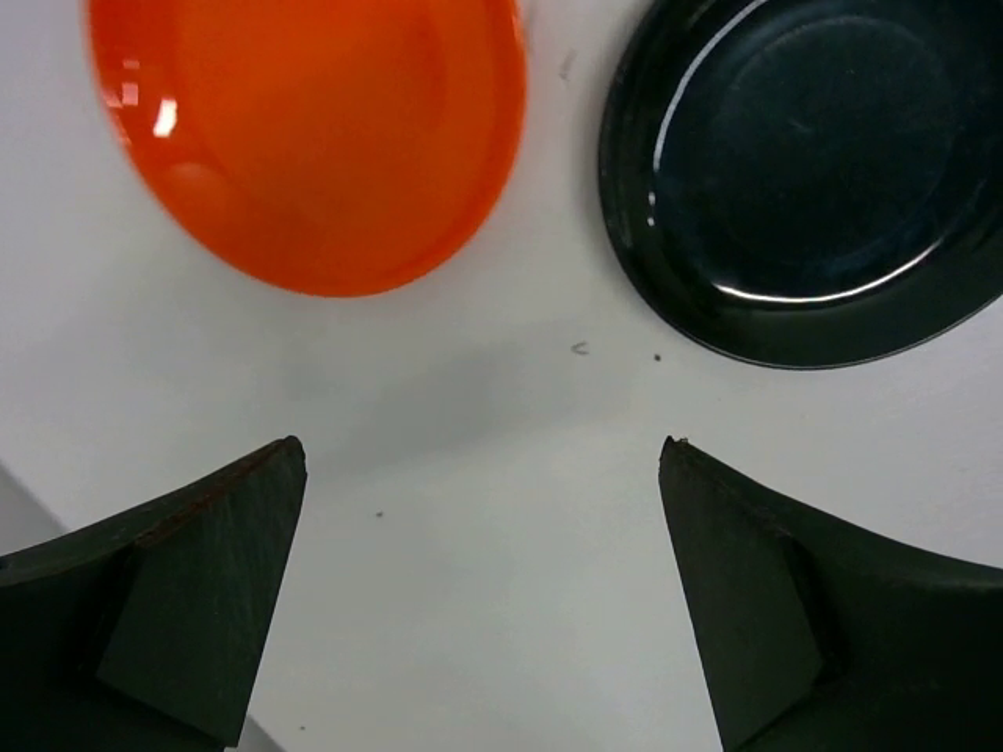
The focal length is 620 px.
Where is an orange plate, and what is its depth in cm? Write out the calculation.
Pixel: (329, 141)
Edge pixels: (126, 148), (516, 148)
Apparent size = 516 - 126 = 390 px
Physical size ~ 14.5 cm
Distance = focal length * physical size / apparent size = 620 * 14.5 / 390 = 23.1 cm
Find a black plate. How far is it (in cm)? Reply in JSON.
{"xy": [800, 149], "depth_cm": 20.3}
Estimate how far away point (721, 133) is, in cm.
20.3
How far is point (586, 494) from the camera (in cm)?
28.6
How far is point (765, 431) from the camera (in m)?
0.259
